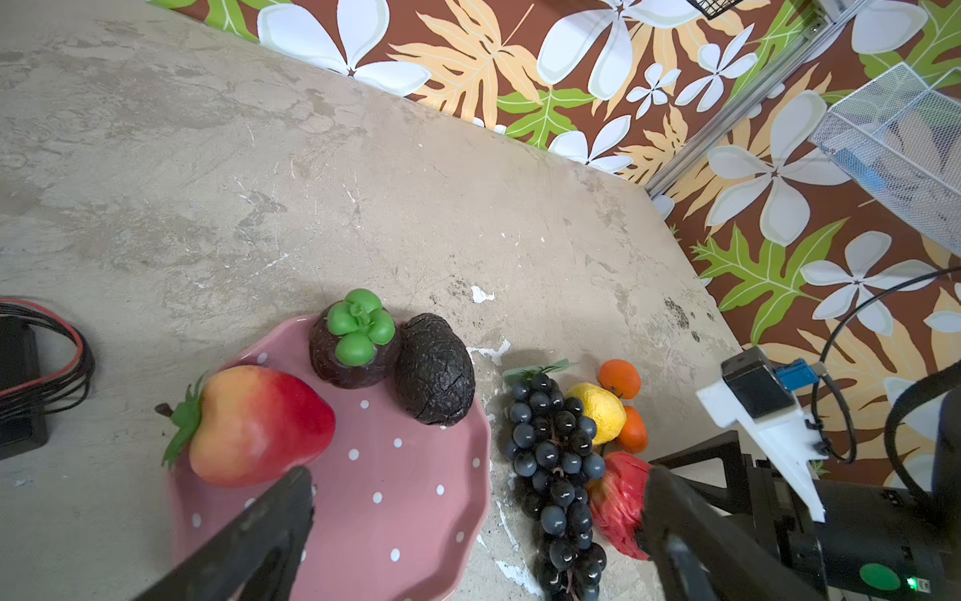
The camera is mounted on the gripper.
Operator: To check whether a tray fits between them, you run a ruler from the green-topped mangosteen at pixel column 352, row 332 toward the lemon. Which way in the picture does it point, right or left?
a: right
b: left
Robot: a
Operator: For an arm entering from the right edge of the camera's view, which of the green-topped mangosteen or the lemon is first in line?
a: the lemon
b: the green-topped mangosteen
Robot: a
